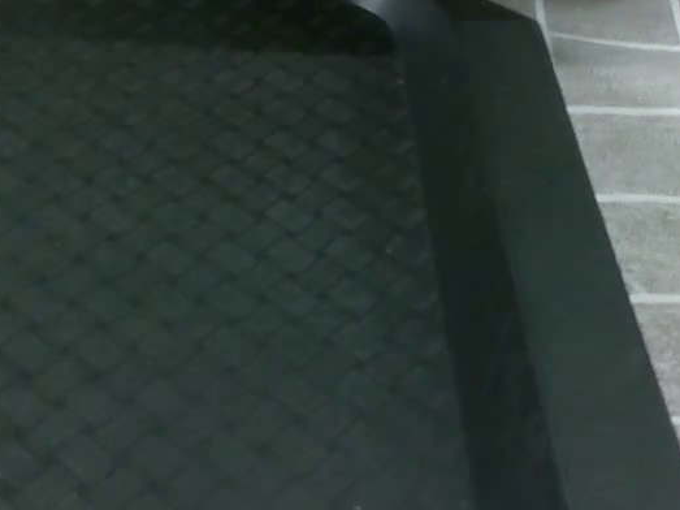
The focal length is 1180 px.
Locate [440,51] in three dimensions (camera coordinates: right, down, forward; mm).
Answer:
(29, -60, 342)

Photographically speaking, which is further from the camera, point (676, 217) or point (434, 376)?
point (676, 217)

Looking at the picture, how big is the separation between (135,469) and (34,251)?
7.1 cm

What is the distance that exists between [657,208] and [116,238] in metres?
0.15

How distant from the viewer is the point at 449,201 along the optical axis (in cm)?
30.6

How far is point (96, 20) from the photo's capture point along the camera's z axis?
362 mm

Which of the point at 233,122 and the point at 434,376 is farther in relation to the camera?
the point at 233,122

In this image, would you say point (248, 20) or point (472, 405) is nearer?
point (472, 405)

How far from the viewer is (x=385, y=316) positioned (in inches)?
11.11

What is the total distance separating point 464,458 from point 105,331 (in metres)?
0.09

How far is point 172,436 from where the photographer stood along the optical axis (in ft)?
0.85

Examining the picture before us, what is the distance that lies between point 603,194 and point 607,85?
5.2 centimetres

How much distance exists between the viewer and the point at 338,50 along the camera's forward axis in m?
0.35

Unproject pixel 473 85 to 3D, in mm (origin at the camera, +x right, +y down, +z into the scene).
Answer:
(36, -47, 319)

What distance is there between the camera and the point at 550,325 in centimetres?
26.0

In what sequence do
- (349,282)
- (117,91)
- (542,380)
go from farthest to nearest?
(117,91) → (349,282) → (542,380)

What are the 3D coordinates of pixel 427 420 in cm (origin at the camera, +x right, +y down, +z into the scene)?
(1.9, 3.7, 26.1)

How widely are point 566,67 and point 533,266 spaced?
0.402 feet

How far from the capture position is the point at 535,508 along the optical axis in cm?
23.1

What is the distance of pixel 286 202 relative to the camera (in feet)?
1.01

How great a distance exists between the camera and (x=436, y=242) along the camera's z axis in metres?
0.30

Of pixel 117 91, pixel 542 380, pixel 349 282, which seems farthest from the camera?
pixel 117 91
